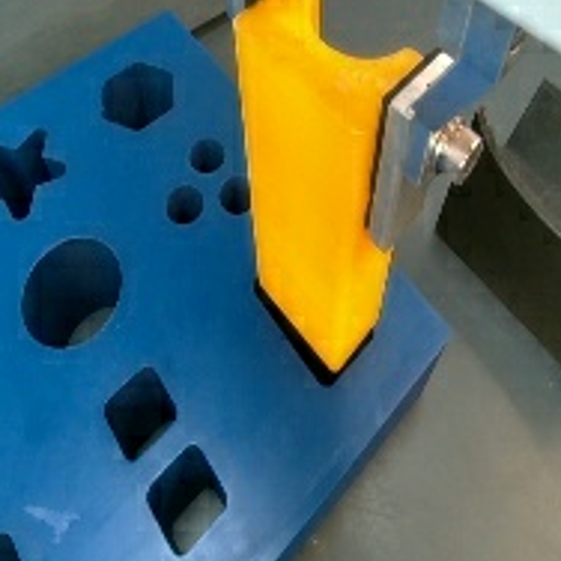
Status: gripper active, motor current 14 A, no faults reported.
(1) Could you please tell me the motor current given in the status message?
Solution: The motor current is 14 A.
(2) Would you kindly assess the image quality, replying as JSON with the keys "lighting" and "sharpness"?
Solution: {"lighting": "adequate", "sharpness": "slightly soft"}
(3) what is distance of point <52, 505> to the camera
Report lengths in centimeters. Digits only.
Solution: 17.5
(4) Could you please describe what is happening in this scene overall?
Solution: A yellow block is held by a metal gripper and sits in or just above an opening in a thick blue board. The board has several other cutouts, including a hexagon, a star-like shape, a large round hole and a cluster of three small round holes. A grey surface and a dark object are visible around it.
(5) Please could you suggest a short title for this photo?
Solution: Yellow Block at a Shape-Sorting Board
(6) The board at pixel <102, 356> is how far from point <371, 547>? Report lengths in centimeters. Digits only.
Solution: 13.6
